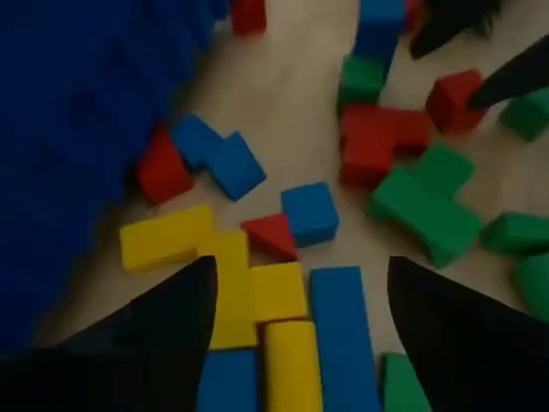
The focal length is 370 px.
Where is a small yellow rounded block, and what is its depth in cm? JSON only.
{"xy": [225, 246], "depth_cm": 21.3}
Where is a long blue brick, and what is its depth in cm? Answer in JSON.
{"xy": [336, 290], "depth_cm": 21.6}
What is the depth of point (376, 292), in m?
0.228
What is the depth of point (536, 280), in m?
0.205
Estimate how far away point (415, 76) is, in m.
0.296
